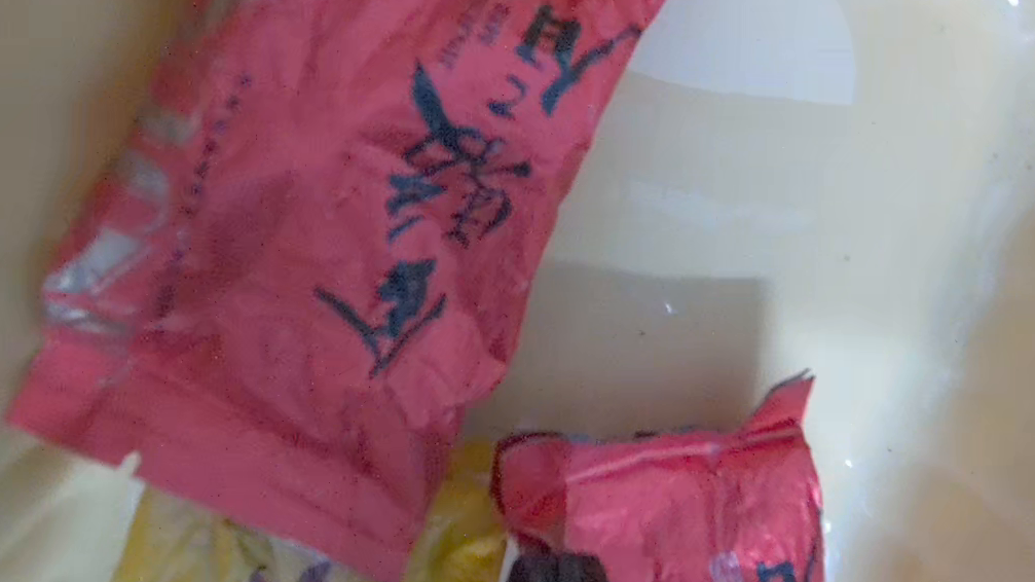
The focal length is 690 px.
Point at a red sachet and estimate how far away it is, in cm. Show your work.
Pixel: (284, 294)
Opposite edges: (174, 43), (552, 227)
Size in pixels = √((552 − 174)² + (227 − 43)²) = 420 px
True size ≈ 4.9 cm
Depth = focal length × true size / size in pixels = 690 × 4.9 / 420 = 8.1 cm
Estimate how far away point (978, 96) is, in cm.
12.0
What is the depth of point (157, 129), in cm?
8.0
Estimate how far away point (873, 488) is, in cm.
13.3
